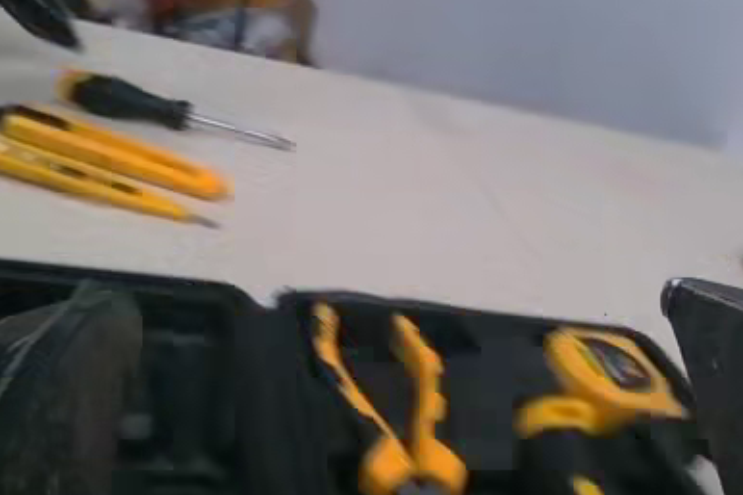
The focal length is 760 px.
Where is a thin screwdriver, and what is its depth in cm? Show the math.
Location: (108, 97)
Opposite edges: (60, 85), (294, 143)
Apparent size = √((294 - 60)² + (143 - 85)²) = 241 px
True size ≈ 15.9 cm
Distance = focal length × true size / apparent size = 760 × 15.9 / 241 = 50.1 cm
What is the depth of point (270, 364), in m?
0.28
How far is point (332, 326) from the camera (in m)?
0.31
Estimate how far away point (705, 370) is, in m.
0.09
